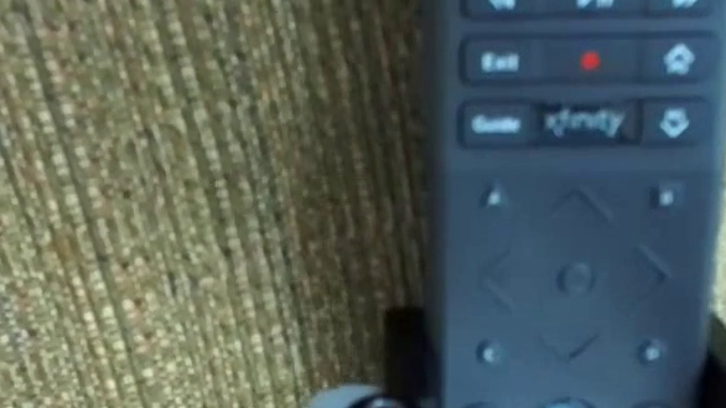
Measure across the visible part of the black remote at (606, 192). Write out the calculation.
True span ≈ 4.4 cm
Opposite edges: (431, 188), (721, 195)
Span in the image = √((721 − 431)² + (195 − 188)²) = 290 px
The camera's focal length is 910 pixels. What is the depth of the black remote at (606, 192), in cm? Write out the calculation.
Depth = focal length × true span / span in the image = 910 × 4.4 / 290 = 13.8 cm
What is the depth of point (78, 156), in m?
0.15
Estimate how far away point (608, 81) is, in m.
0.13
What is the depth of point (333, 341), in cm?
17.0
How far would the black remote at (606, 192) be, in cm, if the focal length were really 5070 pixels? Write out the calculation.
Depth = focal length × true span / span in the image = 5070 × 4.4 / 290 = 76.9 cm
